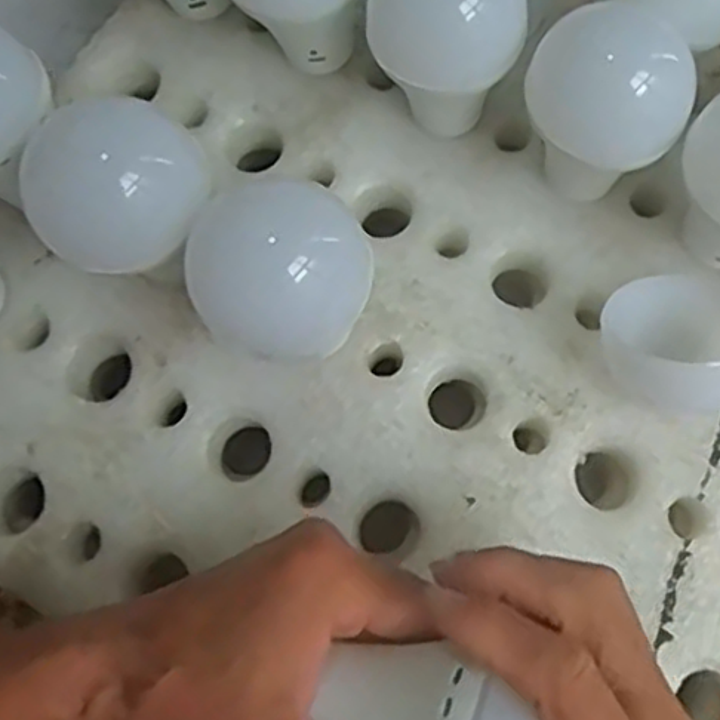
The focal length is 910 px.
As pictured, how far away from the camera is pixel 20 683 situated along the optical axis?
0.30 meters

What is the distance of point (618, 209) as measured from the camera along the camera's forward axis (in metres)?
0.40

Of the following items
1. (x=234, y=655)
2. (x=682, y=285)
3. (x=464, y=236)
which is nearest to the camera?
(x=234, y=655)

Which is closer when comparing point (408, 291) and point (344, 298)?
point (344, 298)

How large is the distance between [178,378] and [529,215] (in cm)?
16.9

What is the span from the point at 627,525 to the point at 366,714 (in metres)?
0.13

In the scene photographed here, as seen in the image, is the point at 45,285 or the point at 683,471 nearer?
the point at 683,471

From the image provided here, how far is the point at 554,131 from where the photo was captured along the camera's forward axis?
342 millimetres

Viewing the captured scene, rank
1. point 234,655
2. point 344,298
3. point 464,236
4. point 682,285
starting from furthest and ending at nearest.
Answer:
1. point 464,236
2. point 682,285
3. point 344,298
4. point 234,655

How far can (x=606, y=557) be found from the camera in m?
0.37

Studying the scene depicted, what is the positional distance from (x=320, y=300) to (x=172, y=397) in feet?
0.34

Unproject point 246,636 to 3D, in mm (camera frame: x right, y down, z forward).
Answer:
(-32, 80, 286)

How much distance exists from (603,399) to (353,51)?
0.20m

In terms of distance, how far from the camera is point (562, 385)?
0.38 m

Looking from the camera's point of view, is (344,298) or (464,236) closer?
(344,298)

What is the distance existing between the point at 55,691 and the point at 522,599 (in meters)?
0.14

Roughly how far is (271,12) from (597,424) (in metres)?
0.22

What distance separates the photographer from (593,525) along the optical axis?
1.217 ft

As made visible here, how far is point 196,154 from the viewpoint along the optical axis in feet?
1.19

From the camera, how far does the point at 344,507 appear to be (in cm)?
38.3

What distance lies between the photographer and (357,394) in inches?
15.18

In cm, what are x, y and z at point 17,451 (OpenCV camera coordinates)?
(-13.9, 3.6, 39.9)

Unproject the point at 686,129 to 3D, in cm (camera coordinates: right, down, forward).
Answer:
(13.0, -9.2, 34.4)
